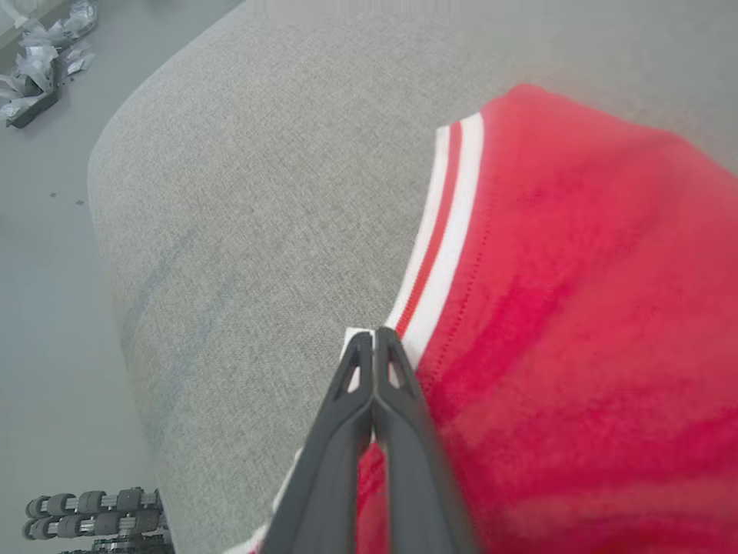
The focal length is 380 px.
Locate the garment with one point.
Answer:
(608, 270)

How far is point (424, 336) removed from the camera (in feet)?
0.36

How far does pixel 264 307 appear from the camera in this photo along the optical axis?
0.15 m

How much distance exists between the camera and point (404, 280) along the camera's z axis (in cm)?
12.7

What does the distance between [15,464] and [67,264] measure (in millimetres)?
358

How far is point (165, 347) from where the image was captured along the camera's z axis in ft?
0.57

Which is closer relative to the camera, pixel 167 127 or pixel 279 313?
pixel 279 313

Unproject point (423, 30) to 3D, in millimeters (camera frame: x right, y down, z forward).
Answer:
(29, -131, 198)

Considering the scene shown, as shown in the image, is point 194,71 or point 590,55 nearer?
point 590,55

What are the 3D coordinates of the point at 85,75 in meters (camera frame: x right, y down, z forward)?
(-0.828, -0.590, 1.064)

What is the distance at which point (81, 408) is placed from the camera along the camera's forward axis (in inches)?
22.78

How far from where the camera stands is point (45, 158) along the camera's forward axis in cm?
91.7

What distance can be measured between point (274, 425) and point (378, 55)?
186 millimetres

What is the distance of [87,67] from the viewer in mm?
1072

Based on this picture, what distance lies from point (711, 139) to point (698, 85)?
28mm

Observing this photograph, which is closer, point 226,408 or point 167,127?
point 226,408

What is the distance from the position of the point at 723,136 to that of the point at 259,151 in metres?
0.19

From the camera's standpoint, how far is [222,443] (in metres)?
0.14
